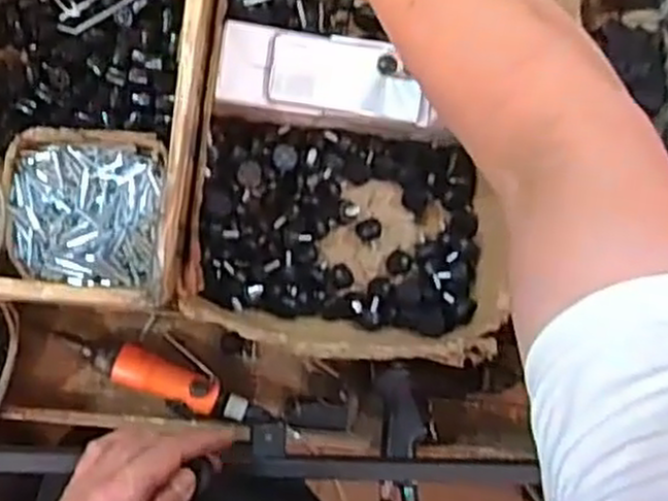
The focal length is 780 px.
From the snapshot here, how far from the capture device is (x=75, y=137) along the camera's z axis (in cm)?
74.7

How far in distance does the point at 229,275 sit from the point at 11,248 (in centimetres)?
22.1

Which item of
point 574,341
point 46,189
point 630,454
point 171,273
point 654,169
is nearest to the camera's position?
point 630,454

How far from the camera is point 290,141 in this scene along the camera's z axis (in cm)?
85.4

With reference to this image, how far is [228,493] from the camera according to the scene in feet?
2.344

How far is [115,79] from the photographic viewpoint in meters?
0.799

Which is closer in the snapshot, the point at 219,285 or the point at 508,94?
the point at 508,94

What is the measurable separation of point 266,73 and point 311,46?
0.183 feet

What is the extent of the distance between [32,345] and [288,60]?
1.363 feet

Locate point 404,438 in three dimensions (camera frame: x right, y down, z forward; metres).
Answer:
(0.074, 0.202, 0.868)

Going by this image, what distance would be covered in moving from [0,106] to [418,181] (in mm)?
454

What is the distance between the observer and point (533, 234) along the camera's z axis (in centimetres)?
38.3

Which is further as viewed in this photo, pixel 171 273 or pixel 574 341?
pixel 171 273

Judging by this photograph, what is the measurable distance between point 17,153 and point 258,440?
36.4 centimetres

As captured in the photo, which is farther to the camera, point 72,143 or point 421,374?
point 421,374

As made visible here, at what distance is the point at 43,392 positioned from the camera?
84.3cm

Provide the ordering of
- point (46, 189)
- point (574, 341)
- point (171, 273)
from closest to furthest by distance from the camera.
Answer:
1. point (574, 341)
2. point (171, 273)
3. point (46, 189)

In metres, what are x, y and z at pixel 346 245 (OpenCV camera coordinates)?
(0.013, -0.005, 0.868)

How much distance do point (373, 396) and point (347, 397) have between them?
0.096ft

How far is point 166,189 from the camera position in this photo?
2.177 ft

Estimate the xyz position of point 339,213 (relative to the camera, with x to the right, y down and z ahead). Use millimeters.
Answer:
(5, -39, 846)

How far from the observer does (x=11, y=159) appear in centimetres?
72.9

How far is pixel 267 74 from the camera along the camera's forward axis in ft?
2.582
